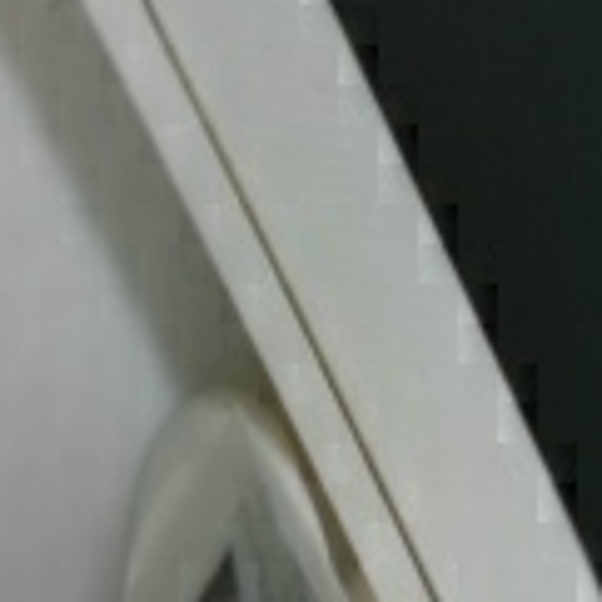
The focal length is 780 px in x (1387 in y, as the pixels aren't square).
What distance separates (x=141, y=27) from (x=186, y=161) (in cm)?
1.2

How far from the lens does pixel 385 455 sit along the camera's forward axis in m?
0.120

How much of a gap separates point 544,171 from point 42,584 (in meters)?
0.103

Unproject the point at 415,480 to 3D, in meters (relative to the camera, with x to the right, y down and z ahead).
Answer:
(0.017, 0.015, 0.121)

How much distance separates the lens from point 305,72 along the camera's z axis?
0.375 feet

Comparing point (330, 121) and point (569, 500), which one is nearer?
point (330, 121)

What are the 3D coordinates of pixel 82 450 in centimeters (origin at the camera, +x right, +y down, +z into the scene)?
(-3.9, 1.5, 14.0)

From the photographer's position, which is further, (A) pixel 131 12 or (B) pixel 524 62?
(B) pixel 524 62

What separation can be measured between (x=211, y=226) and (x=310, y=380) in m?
0.020

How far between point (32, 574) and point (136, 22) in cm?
6.3

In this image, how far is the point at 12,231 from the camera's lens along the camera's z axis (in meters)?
0.135

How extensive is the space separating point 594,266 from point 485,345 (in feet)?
0.145

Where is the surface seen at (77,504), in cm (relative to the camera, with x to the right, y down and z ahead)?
(-4.0, 2.1, 14.0)

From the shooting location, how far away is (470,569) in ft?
0.406

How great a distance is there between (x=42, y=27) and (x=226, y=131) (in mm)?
41

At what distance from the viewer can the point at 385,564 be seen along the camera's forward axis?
0.121 meters

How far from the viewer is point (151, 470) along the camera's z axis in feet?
0.457

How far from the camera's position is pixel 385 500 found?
0.402 ft

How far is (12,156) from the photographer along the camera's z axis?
13.4 cm

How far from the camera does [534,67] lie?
0.150 metres

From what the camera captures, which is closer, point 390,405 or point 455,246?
point 390,405
